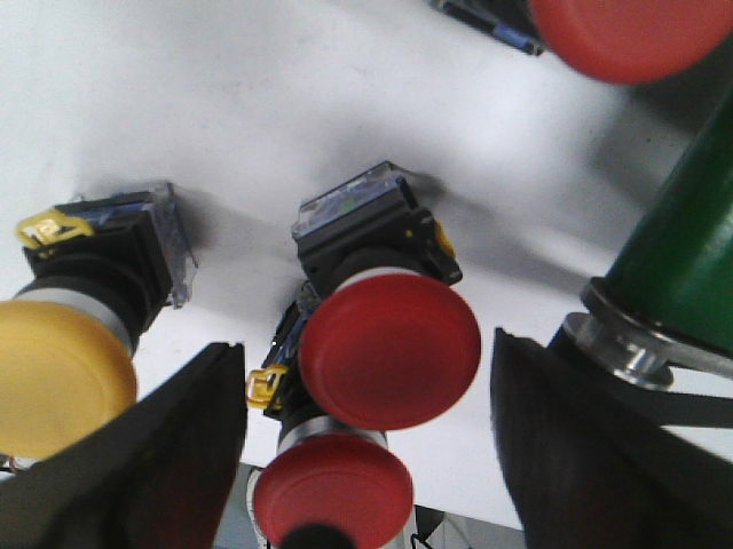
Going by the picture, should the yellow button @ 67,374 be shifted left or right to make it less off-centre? Right
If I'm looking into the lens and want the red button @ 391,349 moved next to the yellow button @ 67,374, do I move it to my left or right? Right
